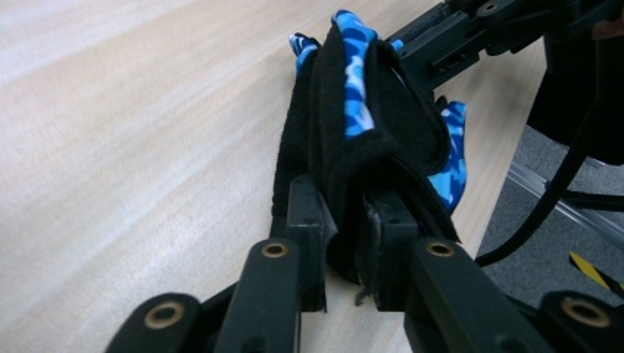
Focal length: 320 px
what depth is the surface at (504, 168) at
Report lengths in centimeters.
Its depth is about 16.7 centimeters.
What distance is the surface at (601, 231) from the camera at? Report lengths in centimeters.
Looks like 111.5 centimeters.
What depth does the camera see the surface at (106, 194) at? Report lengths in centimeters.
Somewhere near 10.9 centimeters.
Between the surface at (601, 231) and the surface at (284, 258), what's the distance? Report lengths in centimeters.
It's about 148.2 centimeters.
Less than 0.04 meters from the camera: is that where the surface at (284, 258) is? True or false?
false
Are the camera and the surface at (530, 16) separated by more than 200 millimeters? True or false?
false
